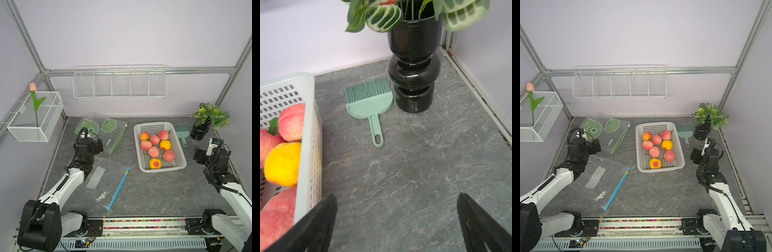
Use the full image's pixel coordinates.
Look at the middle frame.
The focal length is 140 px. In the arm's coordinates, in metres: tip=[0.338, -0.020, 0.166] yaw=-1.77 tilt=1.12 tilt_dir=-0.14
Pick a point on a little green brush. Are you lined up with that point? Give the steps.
Little green brush: at (370, 104)
Spot straight below the gripper: (408, 222)
Gap right in the image ≈ -0.083 m
Gap up in the image ≈ 0.226 m
Image right, in the arm's axes = (cos(yaw), sin(yaw)) = (cos(-1.77), sin(-1.77)) = (-0.198, -0.980)
Image up, in the arm's axes = (-sin(yaw), cos(yaw)) = (0.980, -0.198)
Move = gap right × image right + gap up × image up = -0.083 × (-0.198, -0.980) + 0.226 × (0.980, -0.198) = (0.238, 0.037) m
Goal = tip + move = (0.338, -0.020) + (0.238, 0.037) = (0.576, 0.017) m
Distance to move = √(0.238² + 0.037²) = 0.241 m
Lined up (within 0.02 m)? 0.241 ≥ 0.02, so no
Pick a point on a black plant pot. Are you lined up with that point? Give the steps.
Black plant pot: at (413, 65)
Spot straight below the gripper: (408, 222)
Gap right in the image ≈ 0.025 m
Gap up in the image ≈ 0.204 m
Image right, in the arm's axes = (cos(yaw), sin(yaw)) = (cos(-1.77), sin(-1.77)) = (-0.198, -0.980)
Image up, in the arm's axes = (-sin(yaw), cos(yaw)) = (0.980, -0.198)
Move = gap right × image right + gap up × image up = 0.025 × (-0.198, -0.980) + 0.204 × (0.980, -0.198) = (0.195, -0.065) m
Goal = tip + move = (0.338, -0.020) + (0.195, -0.065) = (0.533, -0.085) m
Distance to move = √(0.195² + (-0.065)²) = 0.206 m
Lined up (within 0.02 m)? 0.206 ≥ 0.02, so no
